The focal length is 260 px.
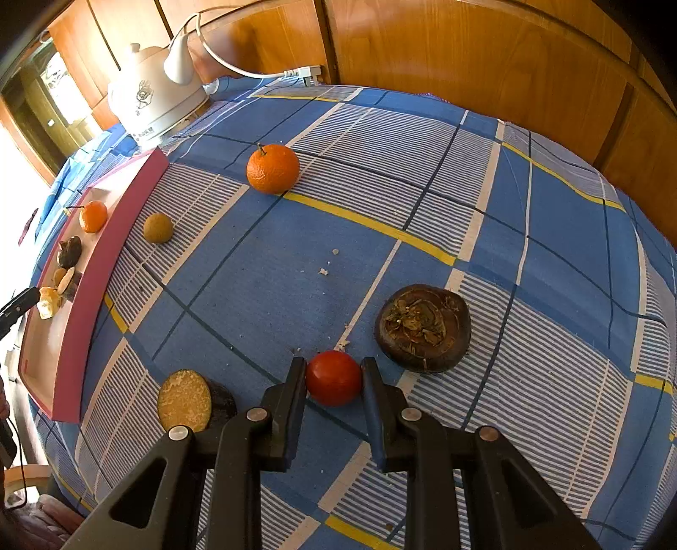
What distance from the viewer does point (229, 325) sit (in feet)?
0.473

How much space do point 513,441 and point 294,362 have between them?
121 mm

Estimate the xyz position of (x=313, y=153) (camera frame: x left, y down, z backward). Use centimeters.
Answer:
(1.7, -12.2, -20.0)

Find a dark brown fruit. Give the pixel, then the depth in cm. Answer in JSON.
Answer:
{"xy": [423, 328], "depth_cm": 10.8}

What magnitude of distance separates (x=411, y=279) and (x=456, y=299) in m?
0.033

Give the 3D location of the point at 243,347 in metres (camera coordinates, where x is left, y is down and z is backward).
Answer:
(0.050, 0.029, -0.138)

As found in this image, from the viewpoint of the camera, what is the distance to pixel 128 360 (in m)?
0.141

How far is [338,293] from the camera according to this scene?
14.4cm

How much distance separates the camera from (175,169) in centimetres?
22.7

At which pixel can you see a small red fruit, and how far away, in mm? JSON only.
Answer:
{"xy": [334, 378], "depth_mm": 108}

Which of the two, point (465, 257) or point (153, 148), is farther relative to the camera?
point (153, 148)

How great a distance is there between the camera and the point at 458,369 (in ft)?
0.385

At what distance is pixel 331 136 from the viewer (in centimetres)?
20.9

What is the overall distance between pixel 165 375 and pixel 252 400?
64mm

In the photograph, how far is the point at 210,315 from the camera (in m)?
0.148

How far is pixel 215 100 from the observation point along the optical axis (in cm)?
32.5

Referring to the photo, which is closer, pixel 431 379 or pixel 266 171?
pixel 431 379

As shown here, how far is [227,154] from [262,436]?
0.837 ft

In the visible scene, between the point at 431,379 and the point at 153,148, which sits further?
the point at 153,148

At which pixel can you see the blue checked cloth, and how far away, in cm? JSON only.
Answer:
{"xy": [550, 237], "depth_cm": 13.7}
